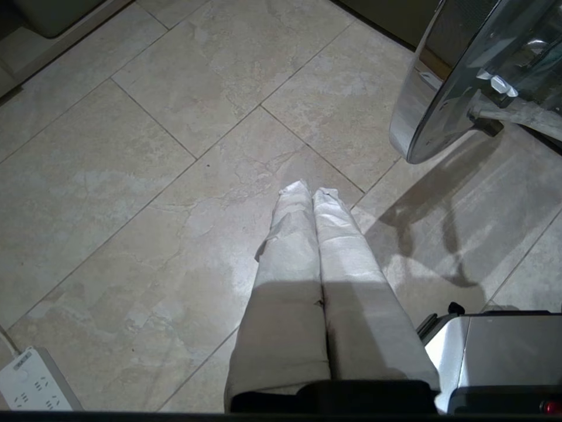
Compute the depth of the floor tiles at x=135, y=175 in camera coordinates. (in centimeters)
86.4

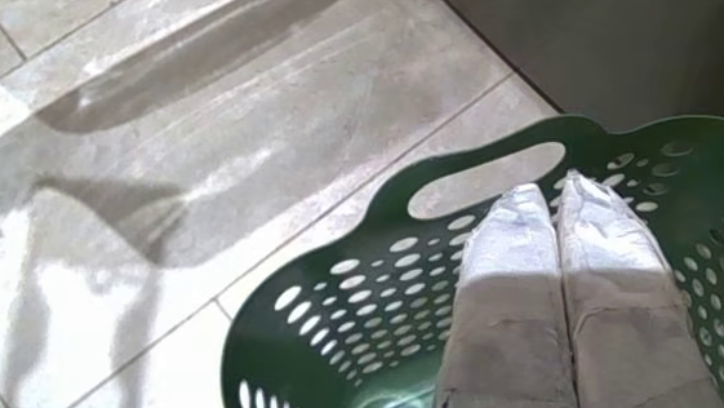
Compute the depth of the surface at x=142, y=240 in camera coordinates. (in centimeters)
84.8

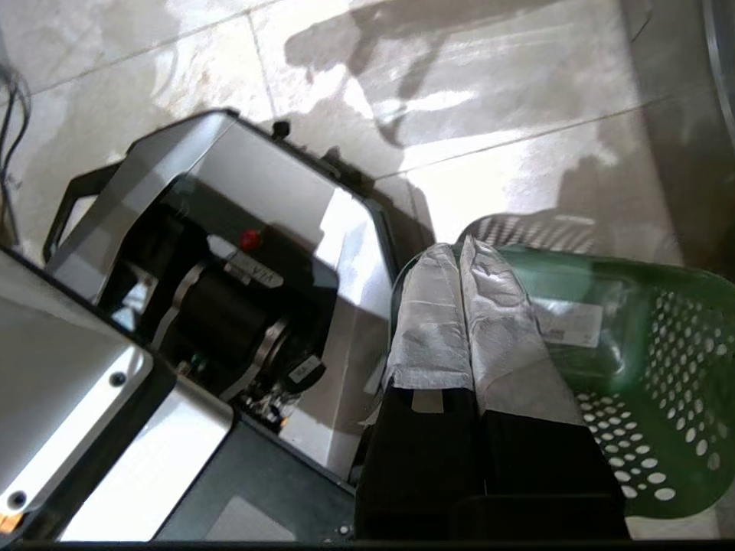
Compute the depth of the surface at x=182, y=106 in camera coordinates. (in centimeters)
93.7

